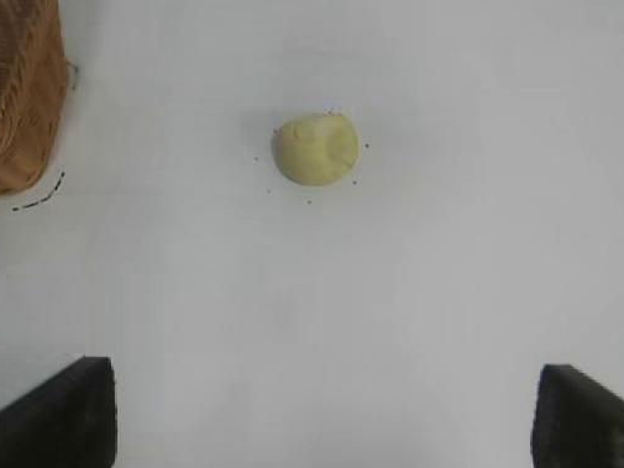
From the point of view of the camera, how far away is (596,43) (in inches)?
20.89

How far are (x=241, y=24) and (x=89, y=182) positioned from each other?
7.74 inches

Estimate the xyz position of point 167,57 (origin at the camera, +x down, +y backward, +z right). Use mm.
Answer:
(-154, -558, -125)

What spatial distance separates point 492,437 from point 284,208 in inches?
8.45

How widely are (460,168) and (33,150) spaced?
320 mm

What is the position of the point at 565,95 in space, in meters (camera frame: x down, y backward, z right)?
(-0.111, -0.507, 0.203)

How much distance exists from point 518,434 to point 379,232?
16.3cm

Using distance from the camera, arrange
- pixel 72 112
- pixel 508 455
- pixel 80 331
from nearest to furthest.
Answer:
1. pixel 508 455
2. pixel 80 331
3. pixel 72 112

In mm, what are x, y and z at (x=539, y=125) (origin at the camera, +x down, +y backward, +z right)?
(-85, -495, 178)

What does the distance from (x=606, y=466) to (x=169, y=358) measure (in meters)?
0.365

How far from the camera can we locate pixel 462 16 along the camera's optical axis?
21.91 inches

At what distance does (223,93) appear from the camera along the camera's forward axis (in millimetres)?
533

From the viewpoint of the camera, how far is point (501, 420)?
0.393 m

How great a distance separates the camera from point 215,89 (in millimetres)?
536

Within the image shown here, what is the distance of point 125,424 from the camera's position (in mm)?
410

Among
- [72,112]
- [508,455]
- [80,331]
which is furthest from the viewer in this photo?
[72,112]

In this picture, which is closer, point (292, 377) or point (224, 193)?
point (292, 377)

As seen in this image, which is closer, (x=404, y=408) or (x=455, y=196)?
(x=404, y=408)

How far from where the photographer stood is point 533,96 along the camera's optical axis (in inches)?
20.03

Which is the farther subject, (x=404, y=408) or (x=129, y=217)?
(x=129, y=217)

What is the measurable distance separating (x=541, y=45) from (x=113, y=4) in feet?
1.260

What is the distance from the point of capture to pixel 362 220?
0.466m

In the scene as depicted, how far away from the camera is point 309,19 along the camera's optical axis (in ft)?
1.863
